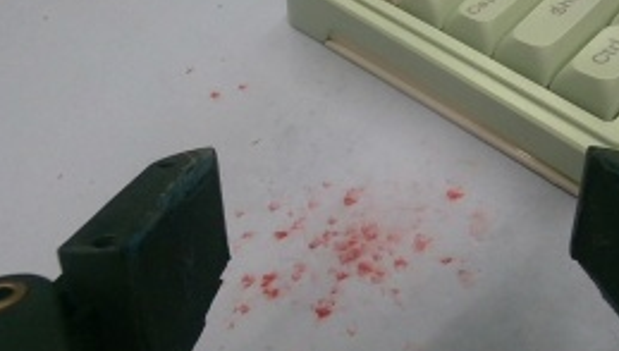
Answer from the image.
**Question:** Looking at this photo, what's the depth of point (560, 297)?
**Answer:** 0.120 m

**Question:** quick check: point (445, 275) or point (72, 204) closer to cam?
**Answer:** point (445, 275)

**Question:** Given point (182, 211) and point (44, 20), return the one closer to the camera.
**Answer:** point (182, 211)

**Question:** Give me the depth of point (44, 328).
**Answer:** 0.068 m

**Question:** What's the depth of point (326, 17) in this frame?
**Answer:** 0.189 m

